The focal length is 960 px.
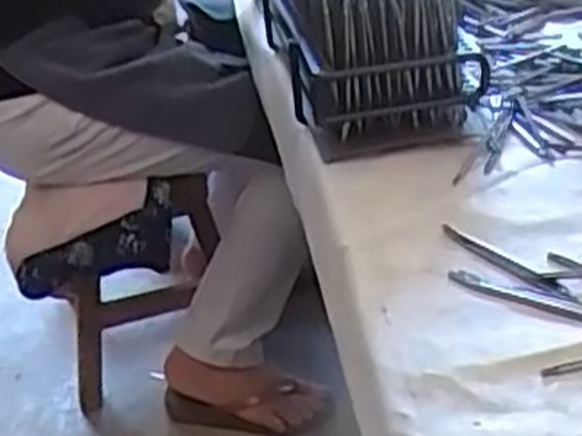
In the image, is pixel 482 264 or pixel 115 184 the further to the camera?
pixel 115 184

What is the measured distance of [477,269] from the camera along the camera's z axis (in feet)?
2.146

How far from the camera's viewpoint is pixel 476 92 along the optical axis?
811mm

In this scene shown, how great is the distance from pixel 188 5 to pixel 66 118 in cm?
27.4

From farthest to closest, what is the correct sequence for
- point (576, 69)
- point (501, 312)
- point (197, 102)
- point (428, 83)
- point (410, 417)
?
point (197, 102) > point (576, 69) > point (428, 83) > point (501, 312) > point (410, 417)

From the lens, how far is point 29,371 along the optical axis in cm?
140.2

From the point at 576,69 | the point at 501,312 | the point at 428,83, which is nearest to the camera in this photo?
the point at 501,312

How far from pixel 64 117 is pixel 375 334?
58.0 centimetres

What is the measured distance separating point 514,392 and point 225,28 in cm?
75.0

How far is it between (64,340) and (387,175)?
0.811m

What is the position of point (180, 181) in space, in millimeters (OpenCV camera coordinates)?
(-130, -43, 1143)

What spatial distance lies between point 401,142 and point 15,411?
769 mm

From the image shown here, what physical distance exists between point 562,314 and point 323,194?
0.235 meters

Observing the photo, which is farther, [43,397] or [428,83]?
[43,397]

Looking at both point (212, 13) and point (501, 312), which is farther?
point (212, 13)

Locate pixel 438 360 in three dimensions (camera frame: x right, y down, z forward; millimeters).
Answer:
(88, 86, 576)

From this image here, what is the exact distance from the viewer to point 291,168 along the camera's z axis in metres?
0.850

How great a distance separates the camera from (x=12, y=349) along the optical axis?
1.436 m

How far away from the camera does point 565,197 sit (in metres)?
0.724

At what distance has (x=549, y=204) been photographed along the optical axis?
2.352 feet

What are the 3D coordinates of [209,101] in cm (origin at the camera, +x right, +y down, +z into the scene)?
(-9.3, -13.4, 110.3)

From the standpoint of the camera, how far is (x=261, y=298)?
1.470m

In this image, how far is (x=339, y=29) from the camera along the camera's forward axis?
0.784 m
